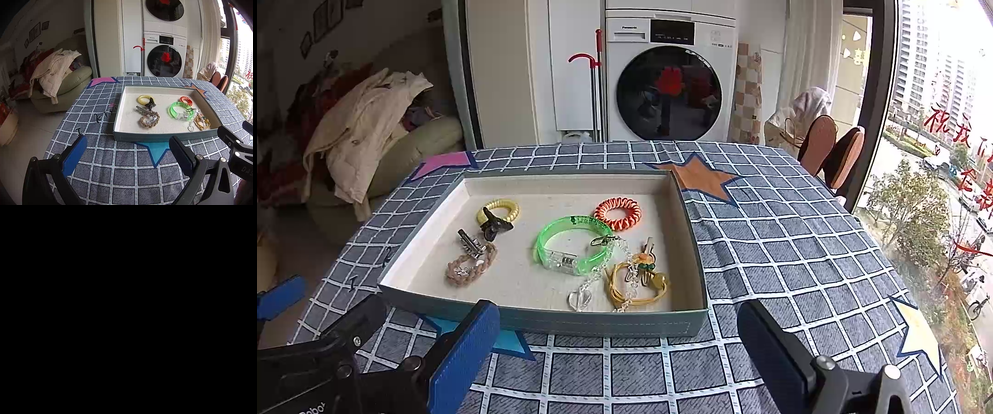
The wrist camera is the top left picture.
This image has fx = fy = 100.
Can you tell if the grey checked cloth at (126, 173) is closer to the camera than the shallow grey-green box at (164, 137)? Yes
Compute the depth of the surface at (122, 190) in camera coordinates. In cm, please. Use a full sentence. The camera sees the surface at (122, 190) at a depth of 12.3 cm.
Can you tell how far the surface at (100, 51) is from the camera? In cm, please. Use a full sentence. Relative to the camera, the surface at (100, 51) sits at a depth of 91.3 cm.
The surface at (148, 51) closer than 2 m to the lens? Yes
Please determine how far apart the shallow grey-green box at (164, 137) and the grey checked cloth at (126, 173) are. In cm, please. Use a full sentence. The straight-line distance between the shallow grey-green box at (164, 137) and the grey checked cloth at (126, 173) is 10.3 cm.
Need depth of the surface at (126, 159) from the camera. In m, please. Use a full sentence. In camera coordinates, the surface at (126, 159) has a depth of 0.173 m.
